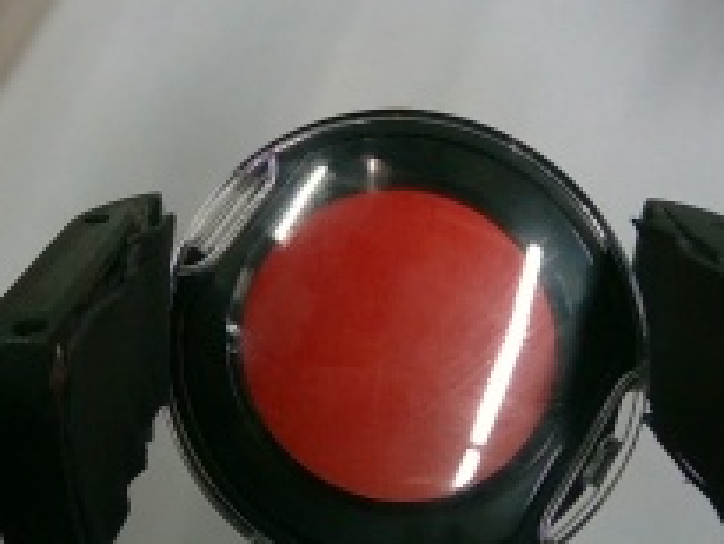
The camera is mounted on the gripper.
i need the depth for the red disc at (411,347)
Close to 8.6 cm.
Let me know the depth of pixel (619,422).
8.5 cm, roughly.
Tell me which of pixel (556,309) and pixel (330,86) is more distant from the lens.
Pixel (330,86) is the more distant one.
How far from the camera would you say pixel (174,51) is?
About 26.4 cm from the camera.
Tell me: pixel (390,157) or pixel (280,5), which is nearer the camera?
Pixel (390,157).
From this vantage point, how far off is pixel (520,284)?
Approximately 8.8 cm.
